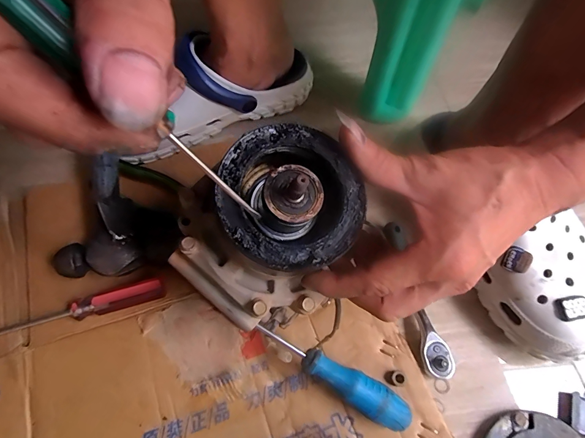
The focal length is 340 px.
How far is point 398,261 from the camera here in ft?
0.638

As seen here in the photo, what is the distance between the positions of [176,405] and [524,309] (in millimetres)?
311

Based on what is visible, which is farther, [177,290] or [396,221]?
[177,290]

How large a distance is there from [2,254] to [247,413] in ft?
0.938

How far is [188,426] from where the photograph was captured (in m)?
0.285

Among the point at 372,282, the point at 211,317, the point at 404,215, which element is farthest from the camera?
the point at 211,317

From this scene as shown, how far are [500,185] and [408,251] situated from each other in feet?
0.203

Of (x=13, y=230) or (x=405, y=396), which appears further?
(x=13, y=230)

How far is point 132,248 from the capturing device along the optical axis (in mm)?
316

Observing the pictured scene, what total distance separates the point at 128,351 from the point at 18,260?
15.4 cm

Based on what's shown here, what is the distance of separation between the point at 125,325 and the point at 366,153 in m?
0.269

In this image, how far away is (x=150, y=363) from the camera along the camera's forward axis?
11.88 inches

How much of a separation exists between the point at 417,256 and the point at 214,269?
12.8cm

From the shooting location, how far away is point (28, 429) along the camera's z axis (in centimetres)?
27.2

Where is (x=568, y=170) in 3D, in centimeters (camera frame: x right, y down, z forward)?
(14.8, -2.6, 19.0)

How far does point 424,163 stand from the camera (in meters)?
0.202

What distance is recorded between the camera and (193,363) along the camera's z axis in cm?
30.7

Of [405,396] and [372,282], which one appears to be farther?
[405,396]

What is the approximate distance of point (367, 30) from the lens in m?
0.521

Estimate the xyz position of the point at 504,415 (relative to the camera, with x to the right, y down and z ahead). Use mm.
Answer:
(184, 171, 306)

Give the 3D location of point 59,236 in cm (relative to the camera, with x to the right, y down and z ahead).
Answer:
(-25.1, 1.9, 36.0)

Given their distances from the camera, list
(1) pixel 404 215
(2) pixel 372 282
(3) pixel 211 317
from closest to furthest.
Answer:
(2) pixel 372 282 → (1) pixel 404 215 → (3) pixel 211 317

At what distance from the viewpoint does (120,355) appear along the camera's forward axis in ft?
0.993
